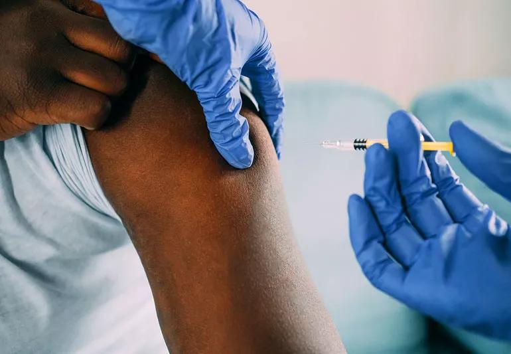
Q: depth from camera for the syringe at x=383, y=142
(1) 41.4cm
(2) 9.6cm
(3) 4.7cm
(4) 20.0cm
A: 1
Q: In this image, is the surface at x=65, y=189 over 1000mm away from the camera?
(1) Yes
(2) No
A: 2
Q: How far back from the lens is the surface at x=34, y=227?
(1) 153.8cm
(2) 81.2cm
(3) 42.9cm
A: 3
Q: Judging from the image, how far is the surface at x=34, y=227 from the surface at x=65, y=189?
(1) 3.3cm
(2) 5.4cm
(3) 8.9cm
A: 1
